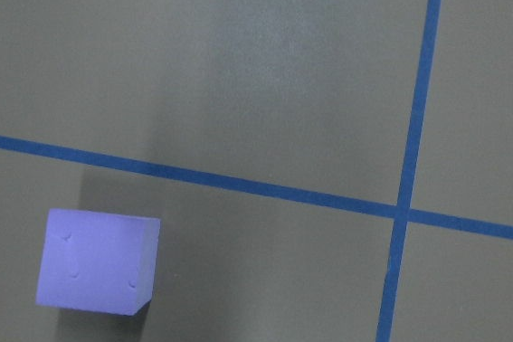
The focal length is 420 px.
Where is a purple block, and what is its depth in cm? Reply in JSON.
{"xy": [98, 267], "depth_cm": 25.4}
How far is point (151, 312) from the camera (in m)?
0.31
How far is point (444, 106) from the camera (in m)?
0.32
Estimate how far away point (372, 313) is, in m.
0.31
